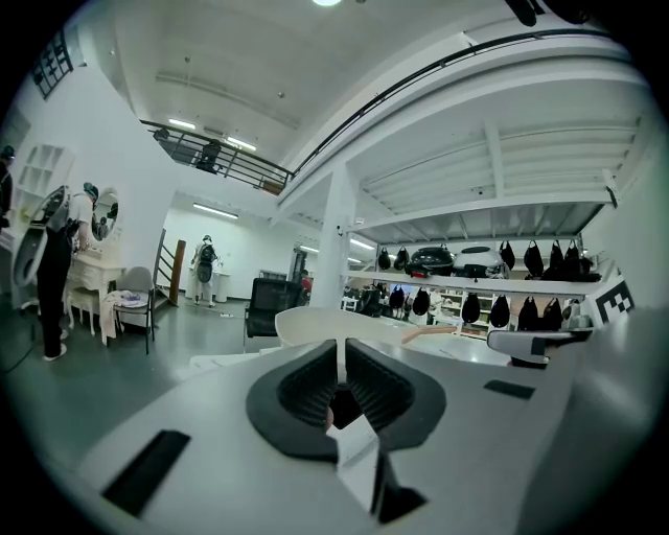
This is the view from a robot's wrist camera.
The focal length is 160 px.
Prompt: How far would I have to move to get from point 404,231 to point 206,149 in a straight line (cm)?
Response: 451.8cm

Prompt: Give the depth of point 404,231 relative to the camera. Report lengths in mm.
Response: 1307mm

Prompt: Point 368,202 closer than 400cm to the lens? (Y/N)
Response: Y

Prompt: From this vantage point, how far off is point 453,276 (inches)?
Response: 32.6in

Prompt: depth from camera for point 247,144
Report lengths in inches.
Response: 179.8in

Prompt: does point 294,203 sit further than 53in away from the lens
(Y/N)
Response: Y

